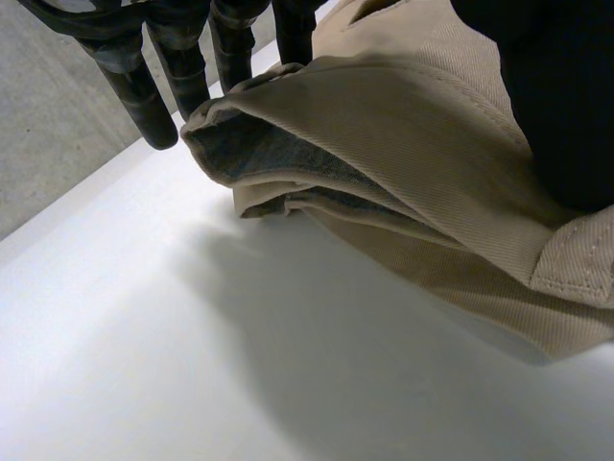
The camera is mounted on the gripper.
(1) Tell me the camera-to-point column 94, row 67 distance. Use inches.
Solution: 20.5 inches
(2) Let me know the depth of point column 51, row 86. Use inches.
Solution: 19.5 inches
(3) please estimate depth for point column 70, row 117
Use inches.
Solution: 20.3 inches
